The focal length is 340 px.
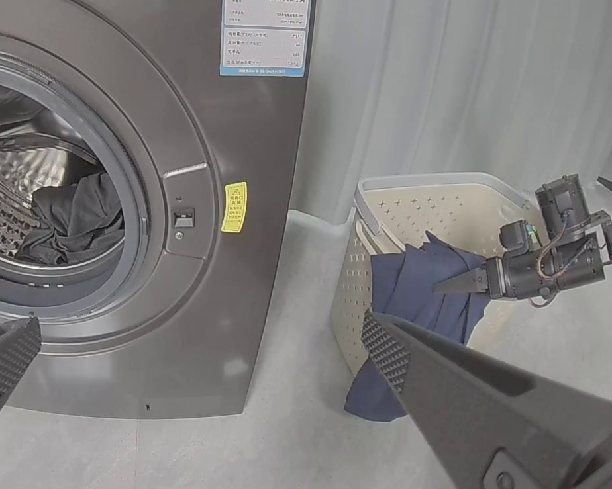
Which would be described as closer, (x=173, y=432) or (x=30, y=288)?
(x=30, y=288)

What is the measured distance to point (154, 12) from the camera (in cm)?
17.9

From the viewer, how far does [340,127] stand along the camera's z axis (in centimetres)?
92.8

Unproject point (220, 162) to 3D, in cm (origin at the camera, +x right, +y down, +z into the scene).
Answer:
(-6.8, -6.7, 27.2)

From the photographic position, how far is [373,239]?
0.600m

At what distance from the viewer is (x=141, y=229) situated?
0.974 ft

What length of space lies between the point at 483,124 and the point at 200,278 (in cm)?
114.5

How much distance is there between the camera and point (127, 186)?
264mm

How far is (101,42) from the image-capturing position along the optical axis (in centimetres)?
18.3

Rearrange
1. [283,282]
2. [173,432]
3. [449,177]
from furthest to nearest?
[283,282]
[449,177]
[173,432]

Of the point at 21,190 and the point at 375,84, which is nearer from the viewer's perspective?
the point at 21,190

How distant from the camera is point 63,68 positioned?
0.613 ft

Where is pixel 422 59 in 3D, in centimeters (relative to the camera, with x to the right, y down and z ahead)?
(34.3, -46.9, 85.7)

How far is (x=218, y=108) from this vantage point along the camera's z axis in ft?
0.794

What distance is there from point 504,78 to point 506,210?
570 mm

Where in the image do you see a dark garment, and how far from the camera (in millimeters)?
[79, 217], 451 millimeters

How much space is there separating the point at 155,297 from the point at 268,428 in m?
0.399

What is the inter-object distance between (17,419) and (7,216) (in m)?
0.387
